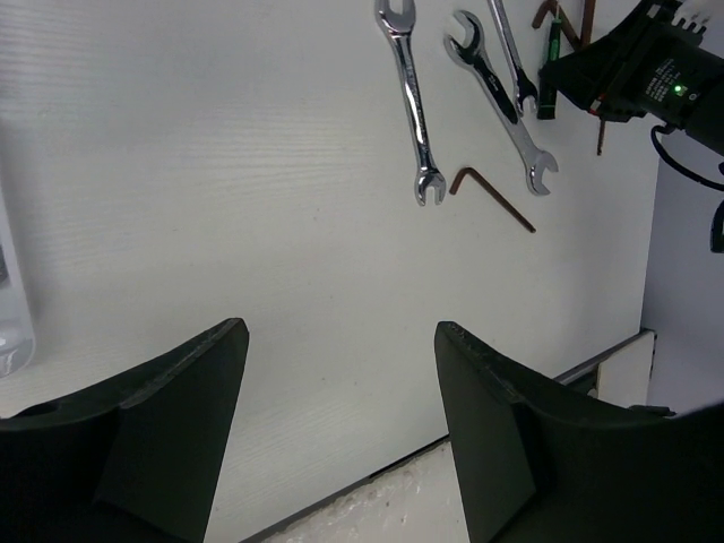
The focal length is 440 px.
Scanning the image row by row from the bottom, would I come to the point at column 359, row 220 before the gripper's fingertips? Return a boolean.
false
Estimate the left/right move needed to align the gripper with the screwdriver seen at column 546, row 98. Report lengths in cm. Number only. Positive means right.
+20.5
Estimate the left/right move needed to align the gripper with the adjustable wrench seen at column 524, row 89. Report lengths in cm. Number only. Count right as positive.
+17.5
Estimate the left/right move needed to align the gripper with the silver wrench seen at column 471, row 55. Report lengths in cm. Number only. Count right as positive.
+10.7
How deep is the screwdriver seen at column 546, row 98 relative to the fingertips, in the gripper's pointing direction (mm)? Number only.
364
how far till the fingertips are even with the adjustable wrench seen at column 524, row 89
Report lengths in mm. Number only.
355
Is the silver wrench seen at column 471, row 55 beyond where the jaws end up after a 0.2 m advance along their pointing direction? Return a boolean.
true
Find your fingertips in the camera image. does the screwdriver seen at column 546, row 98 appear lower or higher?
higher
